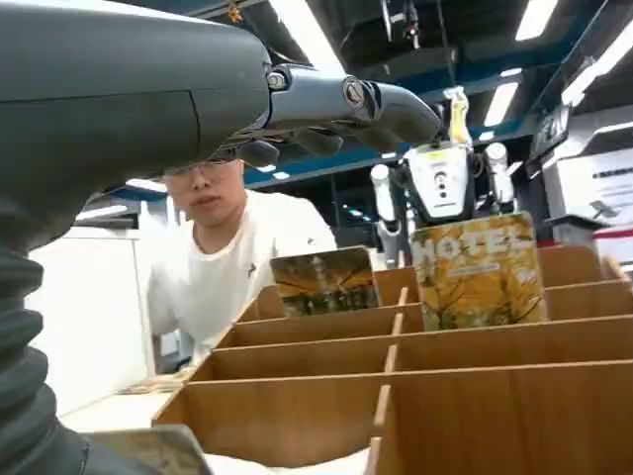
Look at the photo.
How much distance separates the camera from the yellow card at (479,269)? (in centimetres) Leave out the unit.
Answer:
17.5
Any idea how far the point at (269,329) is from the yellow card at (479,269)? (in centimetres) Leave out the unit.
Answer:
10.8
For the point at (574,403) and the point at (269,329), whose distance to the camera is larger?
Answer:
point at (269,329)
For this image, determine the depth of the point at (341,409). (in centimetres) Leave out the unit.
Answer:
15.7
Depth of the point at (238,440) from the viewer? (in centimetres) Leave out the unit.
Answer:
17.4
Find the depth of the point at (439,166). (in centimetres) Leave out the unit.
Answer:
170.2
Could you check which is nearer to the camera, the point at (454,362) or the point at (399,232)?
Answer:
point at (454,362)
